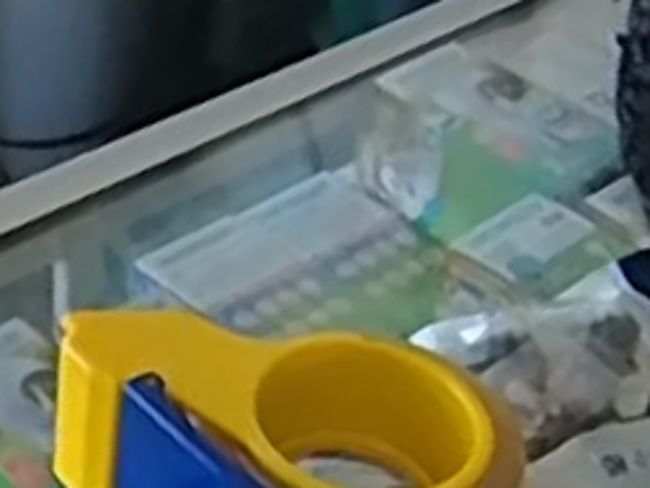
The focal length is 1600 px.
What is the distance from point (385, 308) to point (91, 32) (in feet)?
3.444

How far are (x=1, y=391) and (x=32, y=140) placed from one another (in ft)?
3.532

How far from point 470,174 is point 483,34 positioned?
4.58 inches

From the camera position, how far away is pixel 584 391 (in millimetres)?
553

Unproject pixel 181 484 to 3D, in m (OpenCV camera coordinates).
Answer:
(-0.043, 0.072, 0.479)

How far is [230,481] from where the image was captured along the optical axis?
0.466m

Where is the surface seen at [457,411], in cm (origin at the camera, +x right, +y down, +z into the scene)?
(4.2, 5.3, 50.8)

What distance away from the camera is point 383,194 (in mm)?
799

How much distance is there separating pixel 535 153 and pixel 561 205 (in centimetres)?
3.4

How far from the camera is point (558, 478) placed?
1.704 feet

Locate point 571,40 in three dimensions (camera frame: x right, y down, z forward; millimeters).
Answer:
(130, -107, 851)

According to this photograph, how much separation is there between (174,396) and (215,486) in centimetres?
3.1

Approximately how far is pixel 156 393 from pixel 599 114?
357 mm

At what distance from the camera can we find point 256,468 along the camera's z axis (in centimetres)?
47.0

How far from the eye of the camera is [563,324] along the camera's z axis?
1.917 ft

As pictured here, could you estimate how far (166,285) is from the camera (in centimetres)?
73.0

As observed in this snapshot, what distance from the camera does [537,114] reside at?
0.764m

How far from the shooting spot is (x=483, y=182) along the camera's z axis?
752 mm
